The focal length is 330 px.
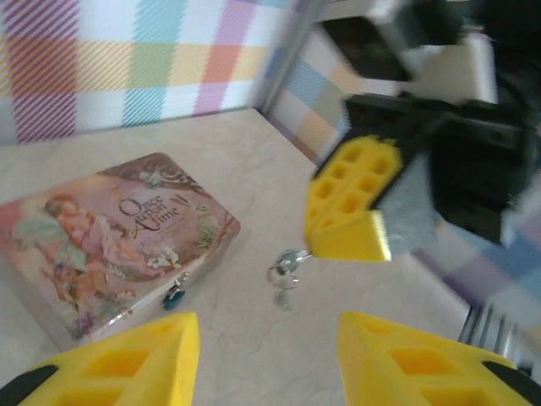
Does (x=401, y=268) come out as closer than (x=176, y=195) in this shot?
No

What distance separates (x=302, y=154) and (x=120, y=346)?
31.41 inches

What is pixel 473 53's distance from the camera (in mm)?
146

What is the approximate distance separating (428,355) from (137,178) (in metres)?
0.440

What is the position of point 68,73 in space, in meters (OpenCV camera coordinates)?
(-0.300, -0.200, 0.501)

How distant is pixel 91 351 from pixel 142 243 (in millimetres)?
336

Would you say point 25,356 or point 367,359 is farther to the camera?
point 25,356

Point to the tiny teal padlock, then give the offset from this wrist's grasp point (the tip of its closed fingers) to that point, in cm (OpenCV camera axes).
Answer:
(174,296), offset (-11.2, 7.7, 31.0)

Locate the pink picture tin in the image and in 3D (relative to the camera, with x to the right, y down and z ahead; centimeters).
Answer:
(101, 237), at (-18.4, 3.7, 37.1)

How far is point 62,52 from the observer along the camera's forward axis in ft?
1.560

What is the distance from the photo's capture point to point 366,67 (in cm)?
16.4

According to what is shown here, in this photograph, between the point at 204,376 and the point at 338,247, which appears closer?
the point at 338,247

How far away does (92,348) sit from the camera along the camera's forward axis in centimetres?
7.1

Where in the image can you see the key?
(287, 272)

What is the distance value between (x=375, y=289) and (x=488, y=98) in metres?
0.515

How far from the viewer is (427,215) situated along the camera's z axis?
6.45 inches

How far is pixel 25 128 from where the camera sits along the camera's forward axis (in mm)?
513

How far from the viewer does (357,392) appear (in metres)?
0.077

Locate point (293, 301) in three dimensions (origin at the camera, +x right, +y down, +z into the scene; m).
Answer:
(0.044, 0.154, 0.526)

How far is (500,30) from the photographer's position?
176 mm
